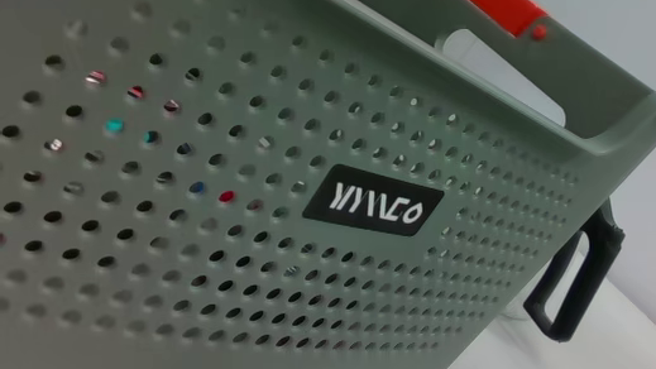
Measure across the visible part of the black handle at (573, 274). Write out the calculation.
Actual size: about 9.8 cm
Opposite edges: (542, 330), (611, 209)
Size in pixels = sqrt((611 - 542)^2 + (330 - 209)^2) = 139 px
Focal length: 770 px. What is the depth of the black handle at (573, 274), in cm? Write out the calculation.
Depth = focal length * actual size / size in pixels = 770 * 9.8 / 139 = 54.3 cm
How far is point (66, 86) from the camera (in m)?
0.18
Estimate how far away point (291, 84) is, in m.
0.21
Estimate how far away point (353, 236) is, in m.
0.26
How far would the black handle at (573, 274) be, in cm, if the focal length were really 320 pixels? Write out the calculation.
Depth = focal length * actual size / size in pixels = 320 * 9.8 / 139 = 22.6 cm
